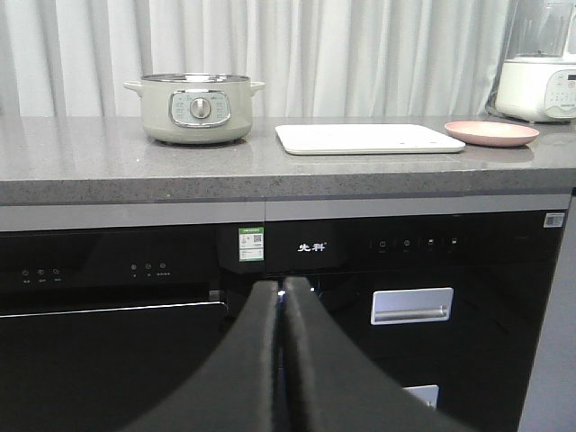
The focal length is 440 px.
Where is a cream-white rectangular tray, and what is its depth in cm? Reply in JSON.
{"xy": [299, 139], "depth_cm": 99.3}
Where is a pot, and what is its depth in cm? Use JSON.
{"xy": [186, 108], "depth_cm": 87.5}
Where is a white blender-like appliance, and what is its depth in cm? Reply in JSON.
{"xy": [536, 85], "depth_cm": 122.6}
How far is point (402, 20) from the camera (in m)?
1.314
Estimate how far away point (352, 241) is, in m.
0.822
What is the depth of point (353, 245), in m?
0.824
